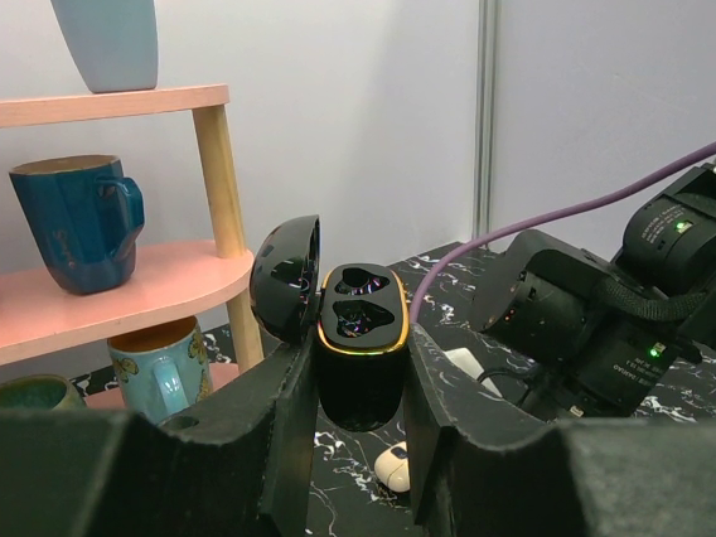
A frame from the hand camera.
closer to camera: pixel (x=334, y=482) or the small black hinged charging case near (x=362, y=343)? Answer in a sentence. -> Between the small black hinged charging case near (x=362, y=343) and pixel (x=334, y=482), the nearer to the camera turns out to be the small black hinged charging case near (x=362, y=343).
